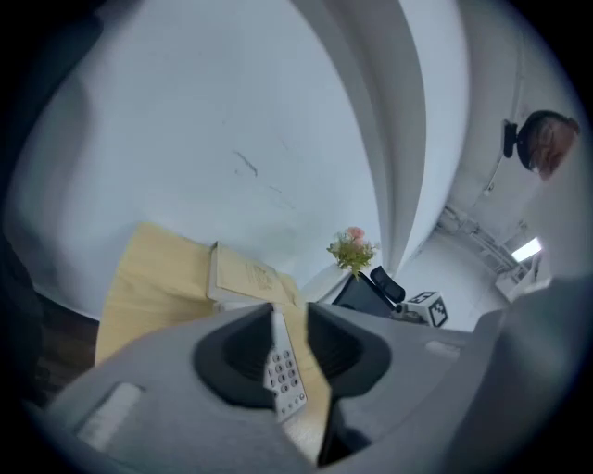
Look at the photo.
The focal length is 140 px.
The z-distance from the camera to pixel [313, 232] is 0.57 m.
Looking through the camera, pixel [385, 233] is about 1.06 m away.
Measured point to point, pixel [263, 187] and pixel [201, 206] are 0.17 m apart.
